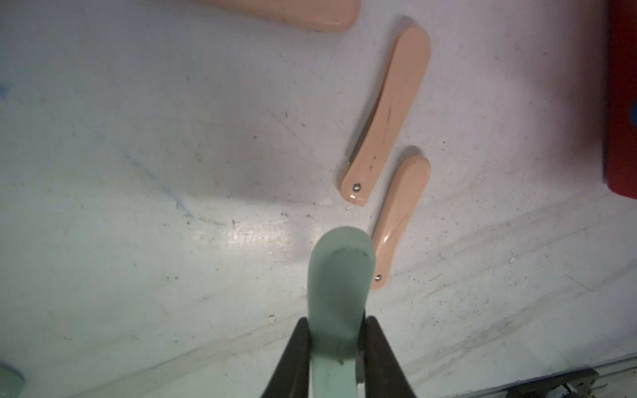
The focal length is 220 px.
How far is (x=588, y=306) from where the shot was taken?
0.991 feet

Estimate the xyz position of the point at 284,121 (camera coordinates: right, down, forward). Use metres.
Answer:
(-0.025, -0.041, 0.125)

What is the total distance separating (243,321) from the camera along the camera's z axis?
0.532 feet

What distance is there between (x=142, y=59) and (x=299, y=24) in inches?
2.87

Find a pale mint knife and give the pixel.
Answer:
[340, 276]

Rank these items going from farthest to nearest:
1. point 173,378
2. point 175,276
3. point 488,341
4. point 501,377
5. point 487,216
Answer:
point 501,377 → point 488,341 → point 487,216 → point 173,378 → point 175,276

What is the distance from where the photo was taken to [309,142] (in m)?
0.132

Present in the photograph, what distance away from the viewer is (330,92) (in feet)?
0.414

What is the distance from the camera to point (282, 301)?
16.6cm

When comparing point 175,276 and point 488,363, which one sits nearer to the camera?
point 175,276

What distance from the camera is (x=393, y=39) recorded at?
0.413 feet

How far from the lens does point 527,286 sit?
246 millimetres

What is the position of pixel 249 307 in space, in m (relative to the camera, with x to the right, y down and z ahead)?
(-0.057, 0.072, 0.160)

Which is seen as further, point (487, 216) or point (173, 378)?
point (487, 216)

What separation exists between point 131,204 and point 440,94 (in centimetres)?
19.0

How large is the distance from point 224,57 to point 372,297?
0.184 m

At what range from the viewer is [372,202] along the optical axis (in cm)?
15.8

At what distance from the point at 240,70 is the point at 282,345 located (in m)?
0.184
